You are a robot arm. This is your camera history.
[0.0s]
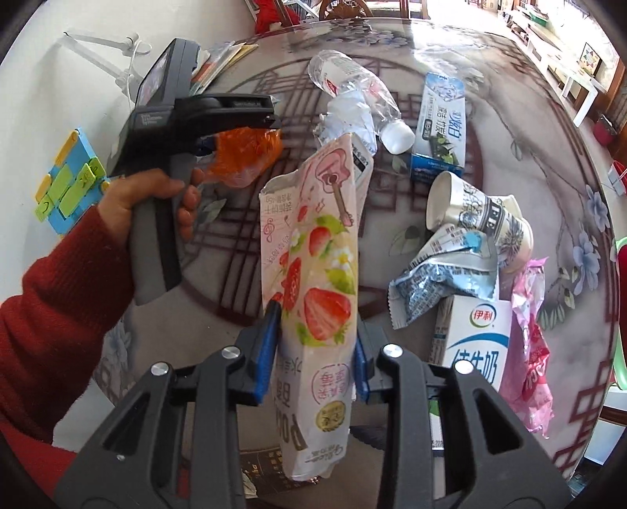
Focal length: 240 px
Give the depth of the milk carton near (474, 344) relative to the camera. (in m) 0.118
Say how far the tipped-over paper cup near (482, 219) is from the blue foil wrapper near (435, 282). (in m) 0.057
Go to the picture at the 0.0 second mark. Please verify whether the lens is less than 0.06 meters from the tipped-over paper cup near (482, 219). No.
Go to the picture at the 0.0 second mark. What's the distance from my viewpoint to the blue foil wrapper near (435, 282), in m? 0.146
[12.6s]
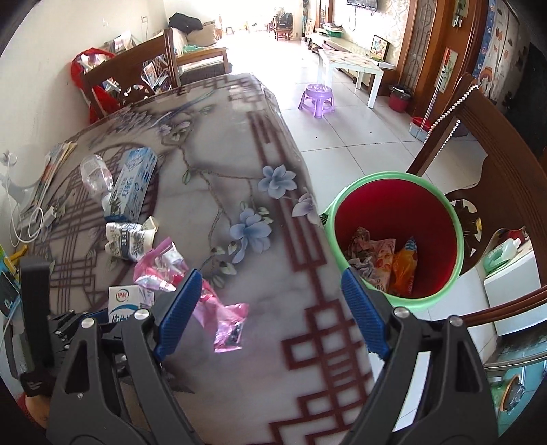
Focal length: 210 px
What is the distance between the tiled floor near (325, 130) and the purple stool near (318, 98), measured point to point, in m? 0.307
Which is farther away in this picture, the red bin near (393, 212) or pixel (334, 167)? pixel (334, 167)
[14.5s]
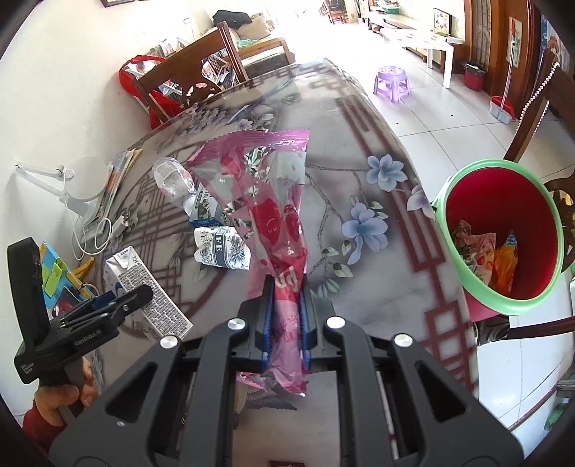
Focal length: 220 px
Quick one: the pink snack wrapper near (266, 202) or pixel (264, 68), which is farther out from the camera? pixel (264, 68)
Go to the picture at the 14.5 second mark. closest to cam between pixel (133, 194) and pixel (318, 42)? pixel (133, 194)
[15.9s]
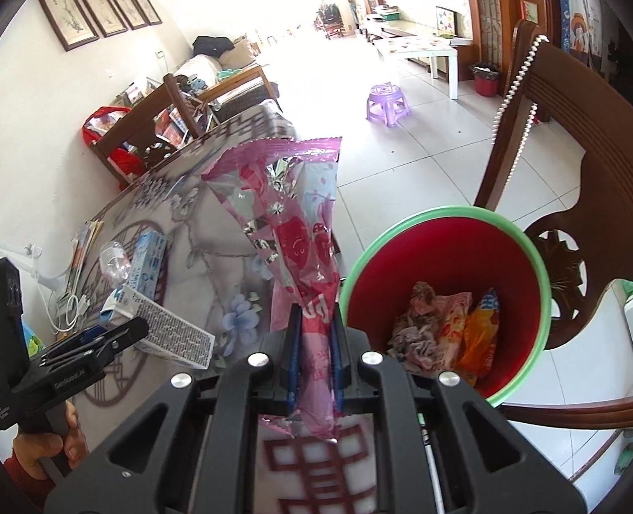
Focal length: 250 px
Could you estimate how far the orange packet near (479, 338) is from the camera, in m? 0.289
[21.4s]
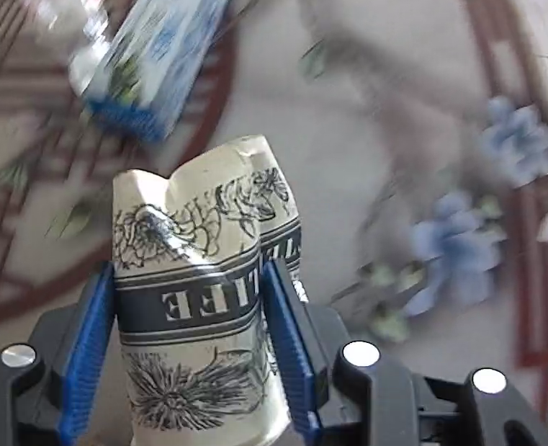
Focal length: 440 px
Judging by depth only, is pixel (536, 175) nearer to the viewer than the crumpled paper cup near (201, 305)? No.
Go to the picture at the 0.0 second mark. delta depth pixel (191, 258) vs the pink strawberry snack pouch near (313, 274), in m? 0.153
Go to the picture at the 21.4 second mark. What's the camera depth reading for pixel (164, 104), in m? 0.247
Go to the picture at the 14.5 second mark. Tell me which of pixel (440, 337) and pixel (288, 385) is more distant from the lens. pixel (440, 337)
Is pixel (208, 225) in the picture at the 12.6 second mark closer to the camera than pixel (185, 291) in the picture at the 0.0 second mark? No.
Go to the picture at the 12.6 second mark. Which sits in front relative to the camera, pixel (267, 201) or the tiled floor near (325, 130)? pixel (267, 201)
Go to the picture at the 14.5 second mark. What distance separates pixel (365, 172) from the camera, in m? 0.278
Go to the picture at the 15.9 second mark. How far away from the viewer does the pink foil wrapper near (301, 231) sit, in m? 0.101
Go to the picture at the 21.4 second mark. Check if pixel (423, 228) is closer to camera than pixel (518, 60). Yes.
